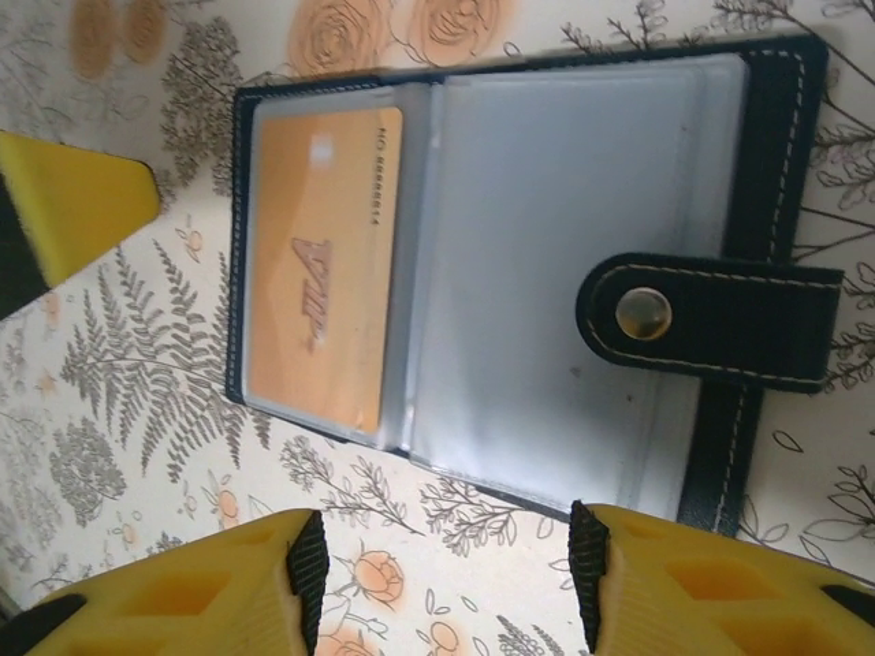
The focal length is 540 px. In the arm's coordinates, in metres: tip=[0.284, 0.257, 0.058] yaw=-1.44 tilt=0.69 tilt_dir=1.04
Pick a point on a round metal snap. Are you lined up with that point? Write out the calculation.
Round metal snap: at (643, 316)
Going straight down, the gripper lands at: (546, 466)
Offset right in the image ≈ 0.026 m
Offset up in the image ≈ 0.037 m
Image right, in the arm's axes = (cos(yaw), sin(yaw)) = (cos(-1.44), sin(-1.44)) = (0.130, -0.991)
Image up, in the arm's axes = (-sin(yaw), cos(yaw)) = (0.991, 0.130)
Move = offset right × image right + offset up × image up = 0.026 × (0.130, -0.991) + 0.037 × (0.991, 0.130) = (0.040, -0.021) m
Target = tip + move = (0.284, 0.257) + (0.040, -0.021) = (0.324, 0.236) m
Length of the move = √(0.040² + (-0.021)²) = 0.045 m
Lined up (within 0.02 m)? 0.045 ≥ 0.02, so no
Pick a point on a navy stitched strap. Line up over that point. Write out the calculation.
Navy stitched strap: at (738, 323)
Going straight down, the gripper lands at: (546, 466)
Offset right in the image ≈ 0.042 m
Offset up in the image ≈ 0.035 m
Image right, in the arm's axes = (cos(yaw), sin(yaw)) = (cos(-1.44), sin(-1.44)) = (0.130, -0.991)
Image up, in the arm's axes = (-sin(yaw), cos(yaw)) = (0.991, 0.130)
Move = offset right × image right + offset up × image up = 0.042 × (0.130, -0.991) + 0.035 × (0.991, 0.130) = (0.040, -0.037) m
Target = tip + move = (0.284, 0.257) + (0.040, -0.037) = (0.324, 0.220) m
Length of the move = √(0.040² + (-0.037)²) = 0.054 m
Already lined up (within 0.02 m)? 0.054 ≥ 0.02, so no
